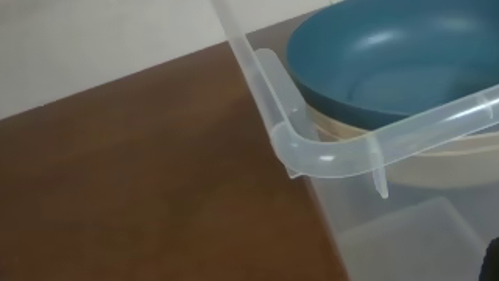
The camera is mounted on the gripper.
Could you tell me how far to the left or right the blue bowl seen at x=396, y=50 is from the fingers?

Best guess: 12.5 centimeters to the right.

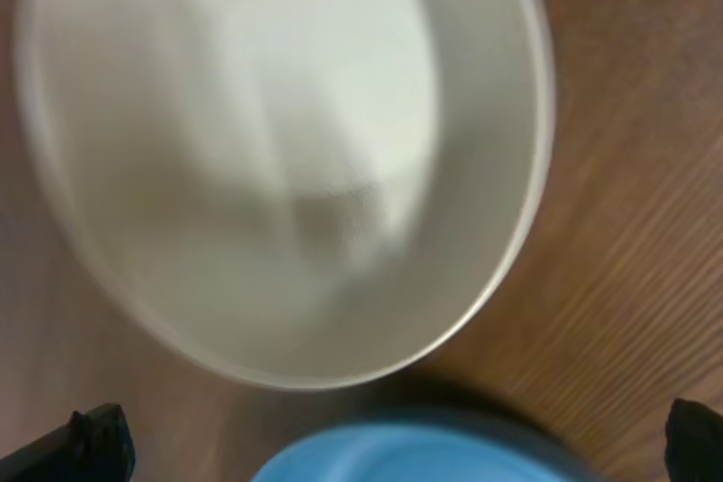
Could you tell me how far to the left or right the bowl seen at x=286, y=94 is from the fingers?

Best guess: 4.3 centimeters to the left.

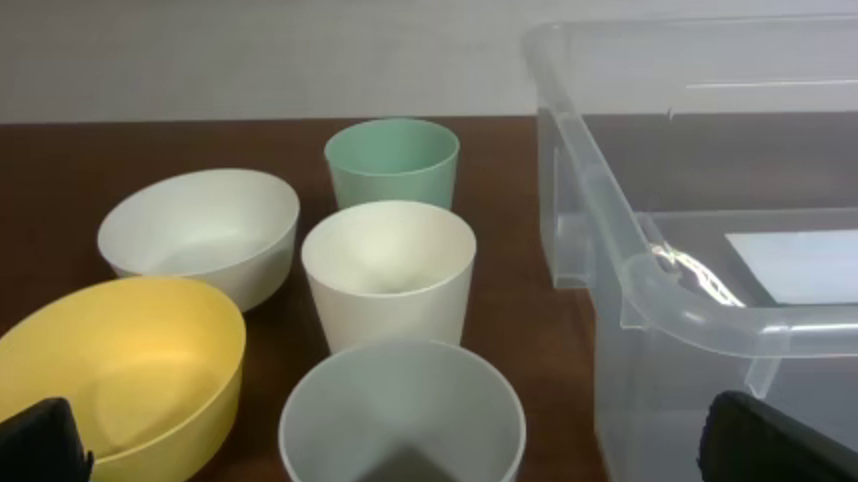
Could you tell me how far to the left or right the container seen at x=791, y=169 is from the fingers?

Best guess: 25.7 centimeters to the right.

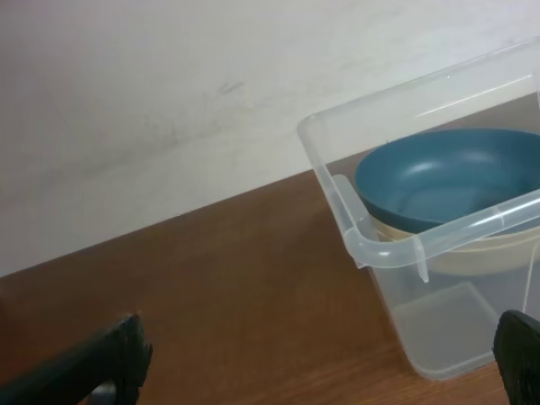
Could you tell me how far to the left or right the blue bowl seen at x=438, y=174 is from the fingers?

Best guess: 12.9 centimeters to the right.

